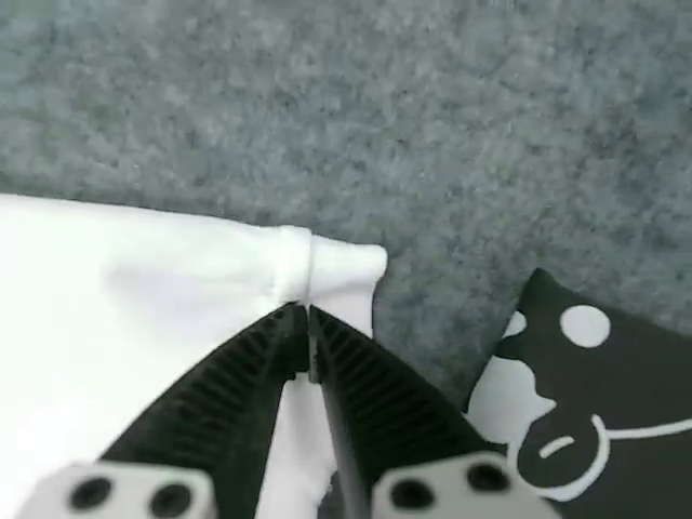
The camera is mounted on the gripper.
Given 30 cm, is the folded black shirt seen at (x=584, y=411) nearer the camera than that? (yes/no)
Yes.
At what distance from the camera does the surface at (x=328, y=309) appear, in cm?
12.6 cm.
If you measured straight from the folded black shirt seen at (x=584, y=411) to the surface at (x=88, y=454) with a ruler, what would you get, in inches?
4.9 in.
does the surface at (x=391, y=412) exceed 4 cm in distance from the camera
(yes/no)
Yes.
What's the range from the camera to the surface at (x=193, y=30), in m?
0.113 m.
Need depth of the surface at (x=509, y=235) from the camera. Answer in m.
0.130 m.
